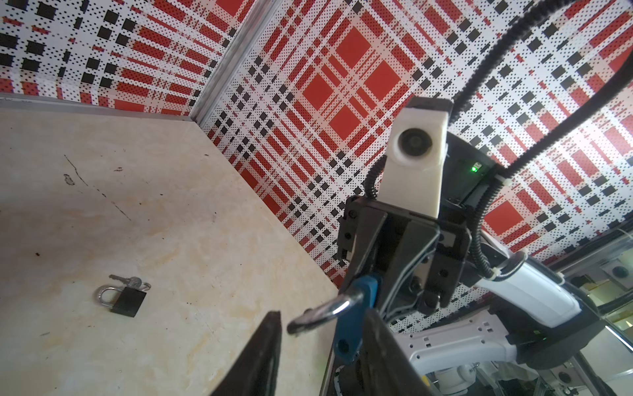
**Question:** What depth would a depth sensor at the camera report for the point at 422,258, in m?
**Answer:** 0.146 metres

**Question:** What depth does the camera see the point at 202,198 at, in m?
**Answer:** 0.529 metres

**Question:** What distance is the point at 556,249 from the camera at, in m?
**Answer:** 0.586 metres

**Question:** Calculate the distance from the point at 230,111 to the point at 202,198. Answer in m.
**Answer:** 0.335 metres

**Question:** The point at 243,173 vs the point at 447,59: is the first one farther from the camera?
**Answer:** yes

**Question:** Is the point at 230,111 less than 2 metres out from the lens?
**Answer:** yes

